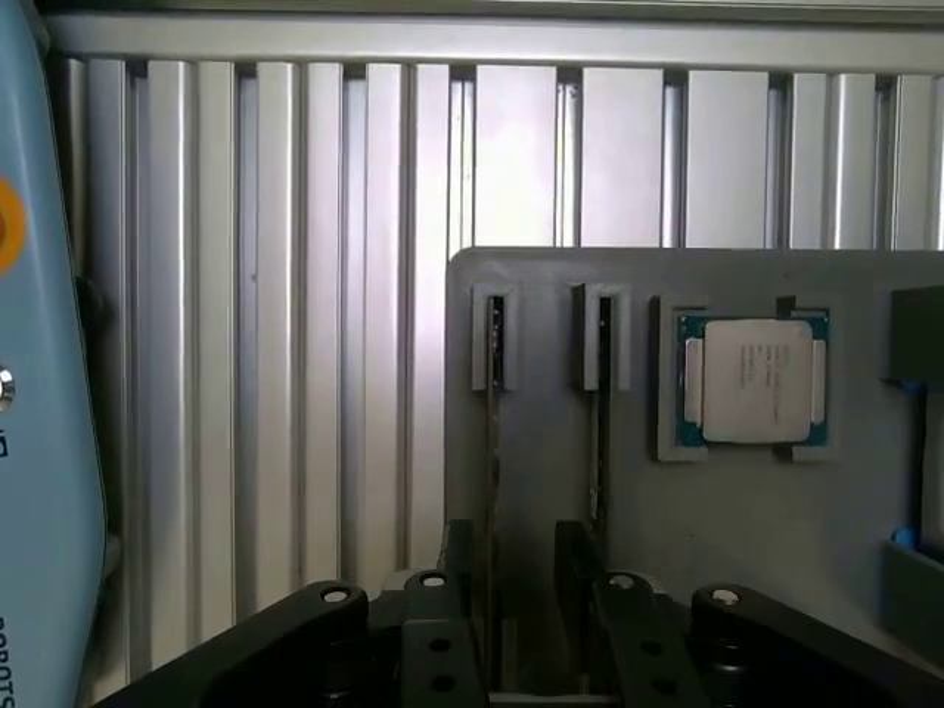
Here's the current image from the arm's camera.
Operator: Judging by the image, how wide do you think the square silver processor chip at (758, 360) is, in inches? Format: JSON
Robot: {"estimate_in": 1.5}
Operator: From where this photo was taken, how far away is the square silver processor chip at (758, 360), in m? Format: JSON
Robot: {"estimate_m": 0.197}
